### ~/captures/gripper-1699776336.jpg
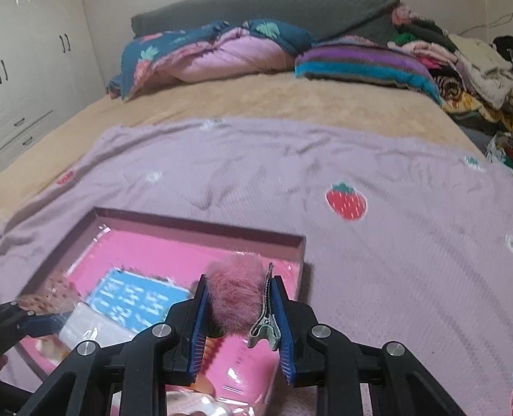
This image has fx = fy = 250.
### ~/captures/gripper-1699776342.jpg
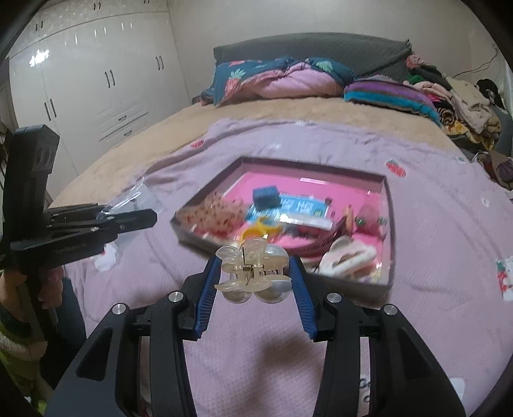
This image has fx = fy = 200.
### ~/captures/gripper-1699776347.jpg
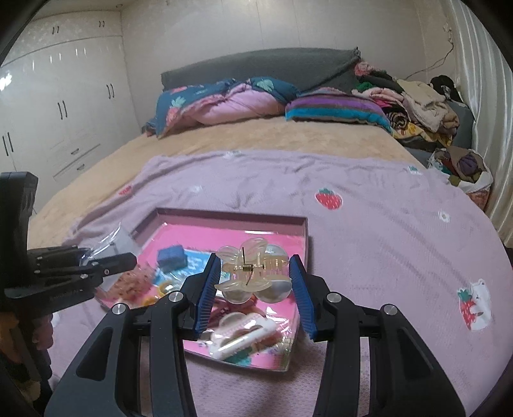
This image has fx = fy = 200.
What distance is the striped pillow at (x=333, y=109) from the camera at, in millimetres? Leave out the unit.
916
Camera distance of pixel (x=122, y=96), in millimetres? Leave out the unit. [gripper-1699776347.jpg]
1931
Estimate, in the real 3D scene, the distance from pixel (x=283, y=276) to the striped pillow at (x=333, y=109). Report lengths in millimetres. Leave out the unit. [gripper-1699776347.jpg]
1090
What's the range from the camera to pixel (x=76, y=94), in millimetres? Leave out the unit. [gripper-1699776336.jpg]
1917
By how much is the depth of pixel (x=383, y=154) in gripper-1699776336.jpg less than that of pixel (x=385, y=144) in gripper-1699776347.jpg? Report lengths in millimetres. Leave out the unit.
254
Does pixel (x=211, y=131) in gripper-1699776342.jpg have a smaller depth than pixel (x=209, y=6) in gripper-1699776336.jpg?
Yes
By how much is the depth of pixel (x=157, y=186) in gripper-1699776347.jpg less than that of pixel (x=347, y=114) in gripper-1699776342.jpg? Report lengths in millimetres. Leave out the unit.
219
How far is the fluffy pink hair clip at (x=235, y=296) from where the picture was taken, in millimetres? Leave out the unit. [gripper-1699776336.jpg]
108
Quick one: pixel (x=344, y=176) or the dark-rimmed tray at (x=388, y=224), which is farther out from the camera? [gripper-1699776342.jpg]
pixel (x=344, y=176)
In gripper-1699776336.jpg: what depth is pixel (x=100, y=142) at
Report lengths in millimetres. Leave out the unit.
573
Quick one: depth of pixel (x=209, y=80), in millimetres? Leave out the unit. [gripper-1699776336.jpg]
1087
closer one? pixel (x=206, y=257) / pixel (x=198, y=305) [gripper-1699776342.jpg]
pixel (x=198, y=305)
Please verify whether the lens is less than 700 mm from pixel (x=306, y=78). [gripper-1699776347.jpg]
No
